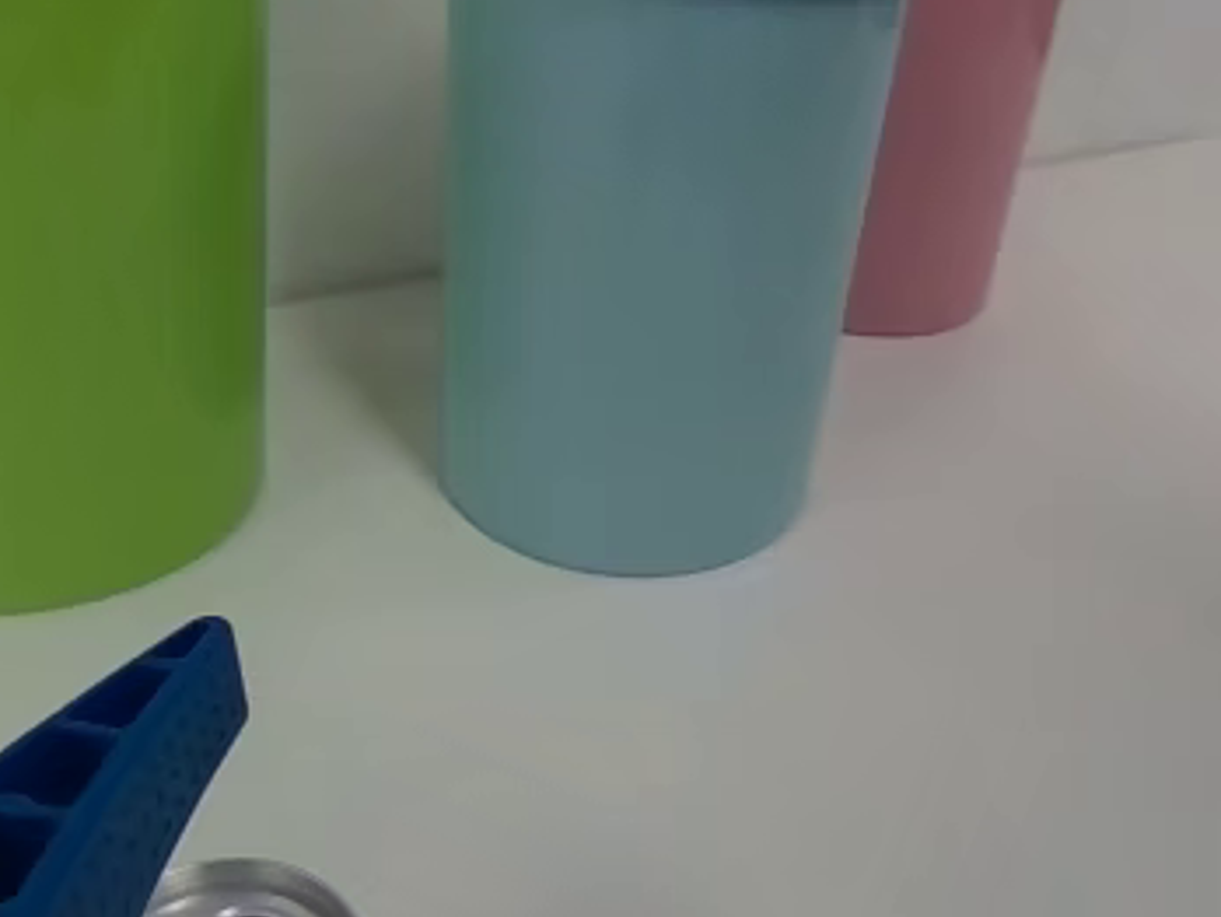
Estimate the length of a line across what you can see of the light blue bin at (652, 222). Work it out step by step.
Physical size: about 14.2 cm
Edges: (446, 208), (853, 245)
Size in the image = sqrt((853 - 446)^2 + (245 - 208)^2) = 409 px
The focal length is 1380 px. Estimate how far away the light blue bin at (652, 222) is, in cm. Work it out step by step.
Distance from the camera = focal length * physical size / size in the image = 1380 * 14.2 / 409 = 47.9 cm
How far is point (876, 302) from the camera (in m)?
0.687
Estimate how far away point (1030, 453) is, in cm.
61.6
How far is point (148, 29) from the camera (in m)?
0.384
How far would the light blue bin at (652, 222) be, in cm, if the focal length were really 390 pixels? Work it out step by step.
Distance from the camera = focal length * physical size / size in the image = 390 * 14.2 / 409 = 13.5 cm
